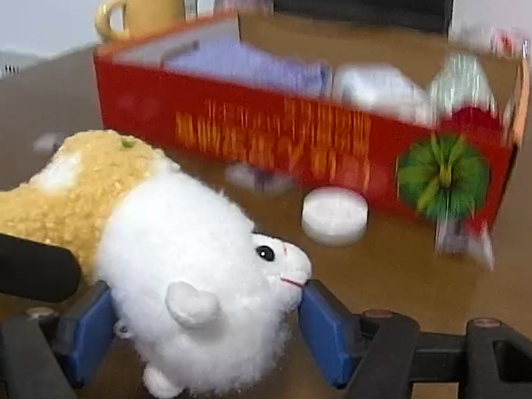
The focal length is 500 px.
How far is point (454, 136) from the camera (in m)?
0.257
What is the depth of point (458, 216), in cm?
27.5
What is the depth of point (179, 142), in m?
0.388
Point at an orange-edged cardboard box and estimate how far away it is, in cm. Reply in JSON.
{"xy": [321, 142], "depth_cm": 31.2}
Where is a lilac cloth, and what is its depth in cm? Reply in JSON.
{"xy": [232, 60], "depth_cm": 44.6}
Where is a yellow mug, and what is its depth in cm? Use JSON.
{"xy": [150, 9], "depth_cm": 69.1}
